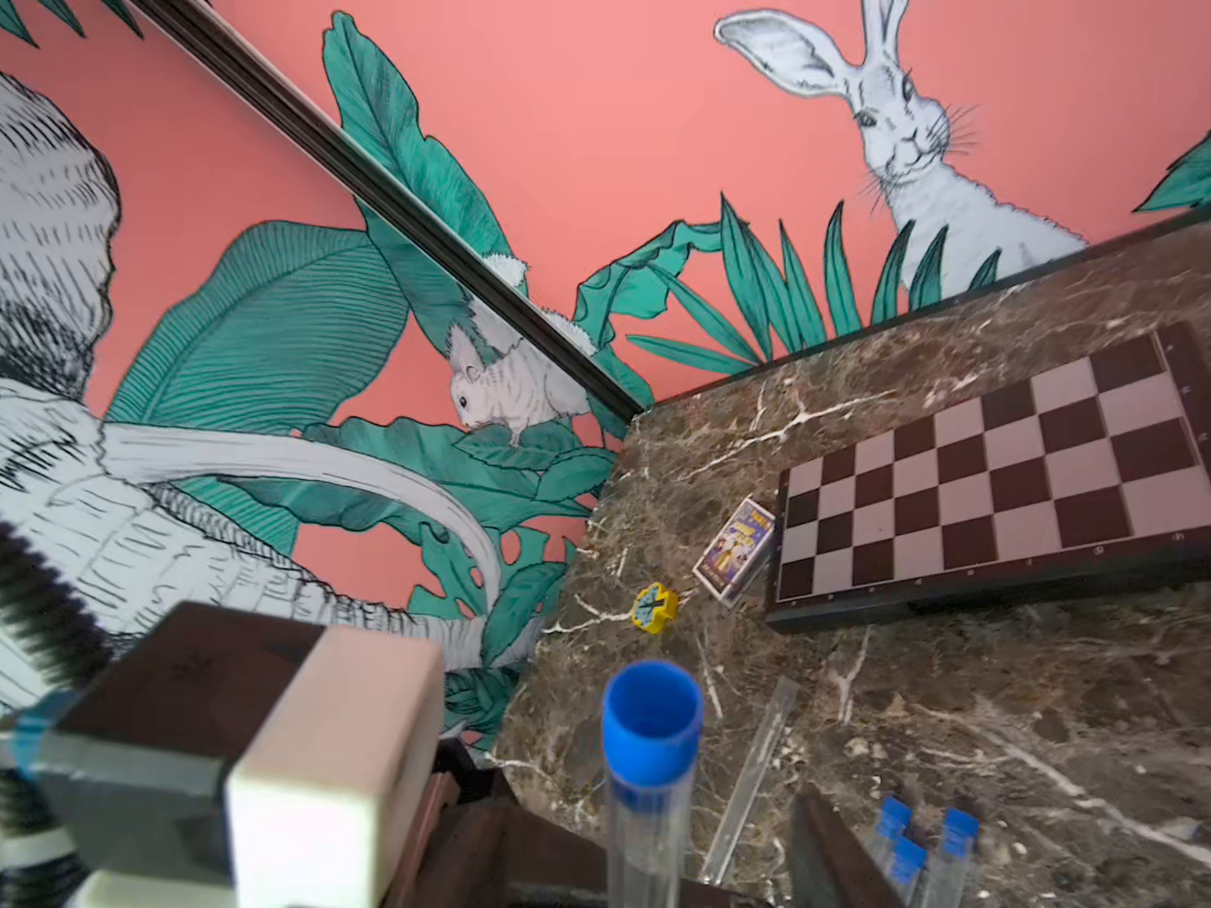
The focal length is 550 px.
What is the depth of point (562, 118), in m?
0.544
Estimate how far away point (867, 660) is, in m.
0.390
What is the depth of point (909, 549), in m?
0.375
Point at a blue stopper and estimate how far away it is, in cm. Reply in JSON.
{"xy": [957, 841], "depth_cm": 29.1}
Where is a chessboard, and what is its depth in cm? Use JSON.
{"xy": [1071, 485], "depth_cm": 31.9}
